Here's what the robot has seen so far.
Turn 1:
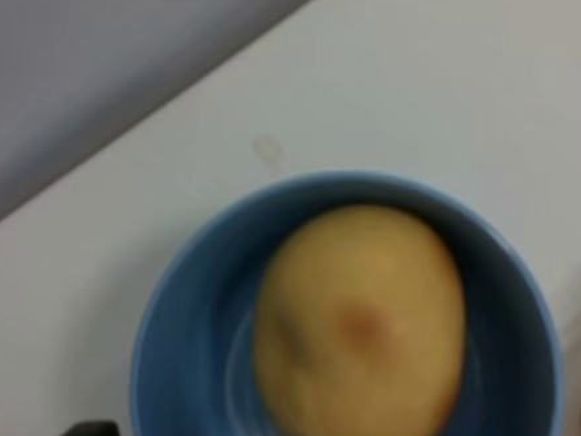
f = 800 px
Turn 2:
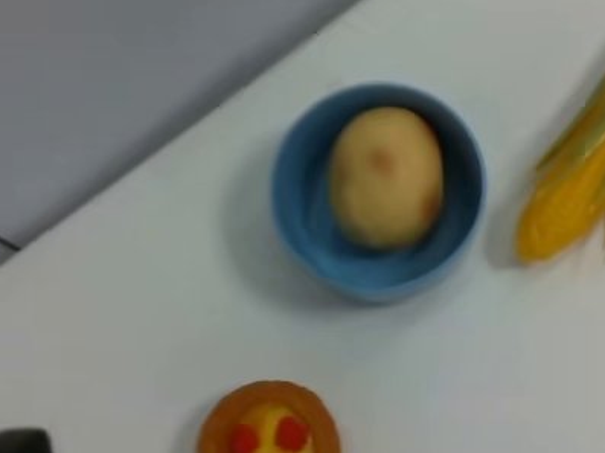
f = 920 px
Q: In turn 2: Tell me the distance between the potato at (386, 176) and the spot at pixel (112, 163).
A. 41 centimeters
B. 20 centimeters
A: B
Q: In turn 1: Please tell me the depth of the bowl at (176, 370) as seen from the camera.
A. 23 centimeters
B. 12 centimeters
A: A
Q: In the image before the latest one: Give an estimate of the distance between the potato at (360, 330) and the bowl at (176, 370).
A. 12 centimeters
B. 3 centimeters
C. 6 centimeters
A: C
